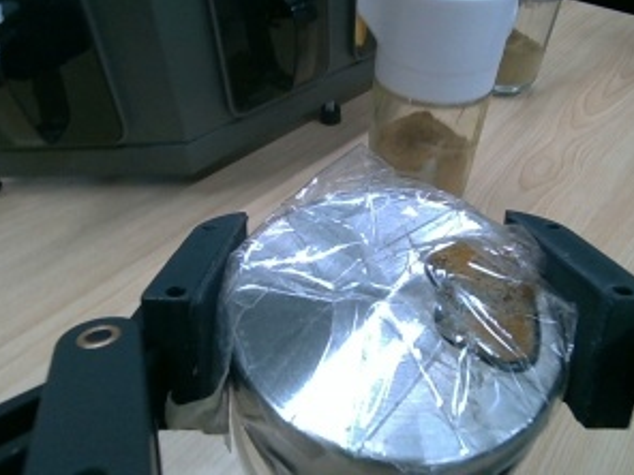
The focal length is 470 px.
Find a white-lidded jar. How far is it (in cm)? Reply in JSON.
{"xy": [512, 75], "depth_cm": 38.8}
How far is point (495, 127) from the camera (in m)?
0.37
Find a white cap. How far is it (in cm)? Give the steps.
Position in the image: (438, 7)
Edge pixels: (373, 33), (508, 33)
Apparent size = 508 - 373 = 135 px
Real size ≈ 6.2 cm
Depth = focal length × real size / apparent size = 470 × 6.2 / 135 = 21.6 cm
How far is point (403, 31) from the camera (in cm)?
21.0
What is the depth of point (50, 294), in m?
0.24
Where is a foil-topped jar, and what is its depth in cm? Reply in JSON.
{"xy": [378, 392], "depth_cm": 6.9}
